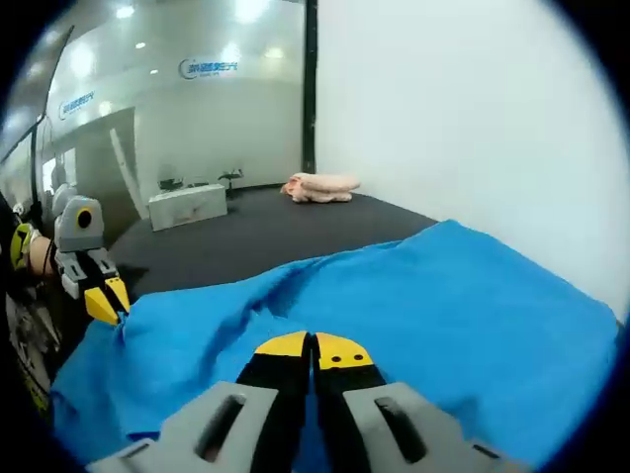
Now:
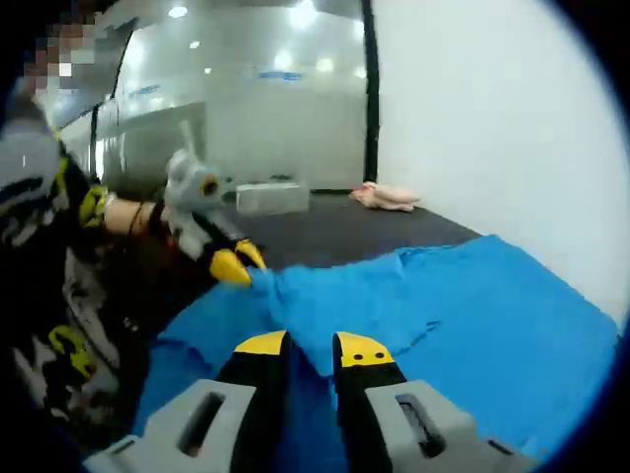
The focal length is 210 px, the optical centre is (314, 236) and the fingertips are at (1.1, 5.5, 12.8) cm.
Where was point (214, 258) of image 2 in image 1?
[85, 297]
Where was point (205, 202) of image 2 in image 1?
[80, 236]
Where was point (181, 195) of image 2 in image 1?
[60, 231]
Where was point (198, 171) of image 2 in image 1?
[71, 203]
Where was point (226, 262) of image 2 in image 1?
[94, 301]
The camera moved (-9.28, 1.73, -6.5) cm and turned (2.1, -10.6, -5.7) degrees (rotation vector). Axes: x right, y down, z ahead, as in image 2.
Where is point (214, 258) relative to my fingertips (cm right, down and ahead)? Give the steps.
Match in image 1: (85, 297)
Lens distortion: too large to triangulate
Estimated depth: about 21.3 cm
Right of the camera: about -11.1 cm
Down from the camera: about 2.5 cm
Offset = (right, down, depth) - fingertips = (-11.1, 2.5, 21.3) - (1.1, 5.5, 12.8) = (-12.2, -3.0, 8.5) cm
Between the fingers? no
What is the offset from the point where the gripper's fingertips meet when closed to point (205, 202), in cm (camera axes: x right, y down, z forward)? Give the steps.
Match in image 1: (80, 236)
Lens distortion: too large to triangulate
Estimated depth: about 25.2 cm
Right of the camera: about -14.7 cm
Down from the camera: about -4.6 cm
Offset = (right, down, depth) - fingertips = (-14.7, -4.6, 25.2) - (1.1, 5.5, 12.8) = (-15.8, -10.1, 12.4) cm
Between the fingers? no
